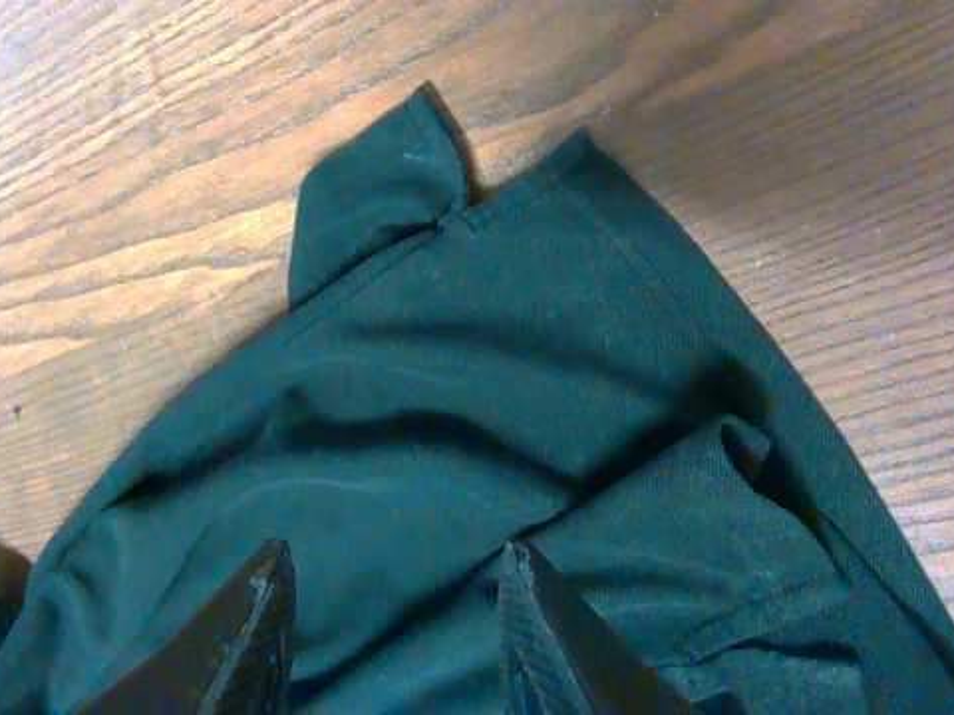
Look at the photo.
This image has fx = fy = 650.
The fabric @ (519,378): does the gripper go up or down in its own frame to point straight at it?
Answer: down
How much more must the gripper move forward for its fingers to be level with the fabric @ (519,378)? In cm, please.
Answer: roughly 12.4 cm
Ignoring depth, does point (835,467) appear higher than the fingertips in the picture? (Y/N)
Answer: Y
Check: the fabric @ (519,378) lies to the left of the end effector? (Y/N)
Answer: N
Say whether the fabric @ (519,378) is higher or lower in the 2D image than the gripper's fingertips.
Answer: higher
